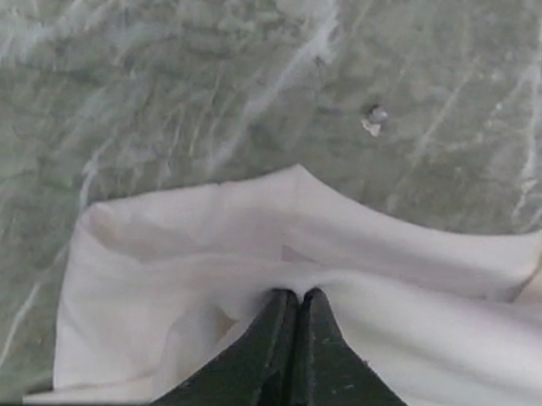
distance camera the spot at pixel [374, 175]
Measure in mm. Answer in JSON.
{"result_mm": 262}
Which one is farther, camera-wise: the spot at pixel [402, 200] or the spot at pixel [333, 379]? Answer in JSON.
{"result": "spot at pixel [402, 200]"}
Camera-to-spot at pixel [128, 103] range? Measure in mm. Answer in JSON.
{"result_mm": 217}
Distance from camera to the spot at pixel [462, 210] minus distance to the spot at pixel [55, 98]: what is it? Measure in mm. Answer in JSON.
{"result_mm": 77}
Please compute the straight-line distance between the spot at pixel [333, 379] and the spot at pixel [55, 98]. Measure in mm. Answer in JSON.
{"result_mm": 154}
